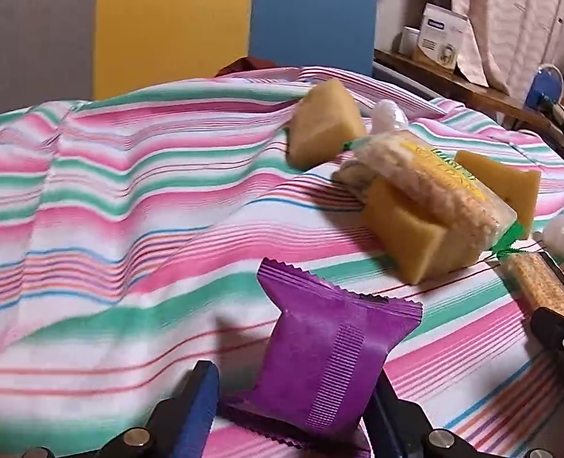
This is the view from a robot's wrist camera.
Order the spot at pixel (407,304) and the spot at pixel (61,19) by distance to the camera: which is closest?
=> the spot at pixel (407,304)
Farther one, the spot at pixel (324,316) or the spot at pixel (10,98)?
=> the spot at pixel (10,98)
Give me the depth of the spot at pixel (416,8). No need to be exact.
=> approx. 115 cm
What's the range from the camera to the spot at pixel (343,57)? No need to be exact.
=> approx. 90 cm
